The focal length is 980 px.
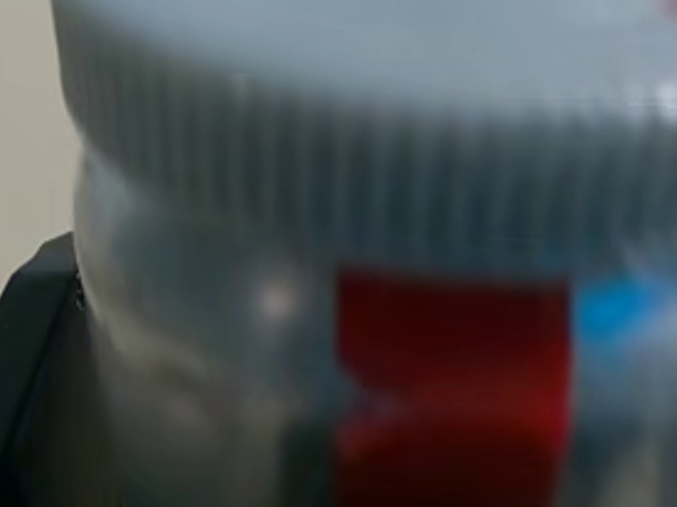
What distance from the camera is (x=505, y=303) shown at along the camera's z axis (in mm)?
65

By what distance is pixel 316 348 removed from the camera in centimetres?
6.6

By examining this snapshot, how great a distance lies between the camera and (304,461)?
0.070 m

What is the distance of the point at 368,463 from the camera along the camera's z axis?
6.8 cm

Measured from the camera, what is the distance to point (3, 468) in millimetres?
81

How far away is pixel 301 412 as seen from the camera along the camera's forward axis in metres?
0.068

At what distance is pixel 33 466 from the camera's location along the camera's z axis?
8.5 cm
